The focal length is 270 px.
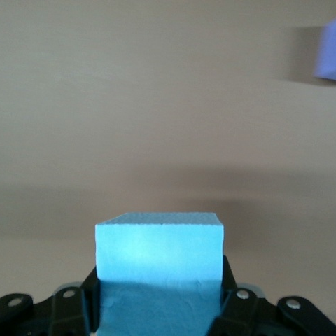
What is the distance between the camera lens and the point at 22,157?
34.5 cm

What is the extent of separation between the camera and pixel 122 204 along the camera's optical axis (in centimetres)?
35.3

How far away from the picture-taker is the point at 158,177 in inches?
13.67

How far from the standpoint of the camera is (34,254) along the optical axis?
1.200ft

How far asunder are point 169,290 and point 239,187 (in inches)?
9.67

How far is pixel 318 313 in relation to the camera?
97 millimetres

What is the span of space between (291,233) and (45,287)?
341 mm

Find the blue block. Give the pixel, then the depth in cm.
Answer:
[159,266], 12.4 cm

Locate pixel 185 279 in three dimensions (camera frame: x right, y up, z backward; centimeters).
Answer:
(0.8, -5.0, -12.2)

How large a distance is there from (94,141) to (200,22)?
7.56 inches

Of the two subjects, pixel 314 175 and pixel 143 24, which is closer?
pixel 143 24

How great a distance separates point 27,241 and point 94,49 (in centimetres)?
25.8

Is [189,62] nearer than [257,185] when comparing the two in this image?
Yes

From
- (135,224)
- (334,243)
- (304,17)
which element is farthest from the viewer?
(334,243)

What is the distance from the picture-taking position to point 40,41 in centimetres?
32.3

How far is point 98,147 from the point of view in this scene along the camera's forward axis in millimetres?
342

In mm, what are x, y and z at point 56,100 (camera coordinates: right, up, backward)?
(-133, 81, -334)

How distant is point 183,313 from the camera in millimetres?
121
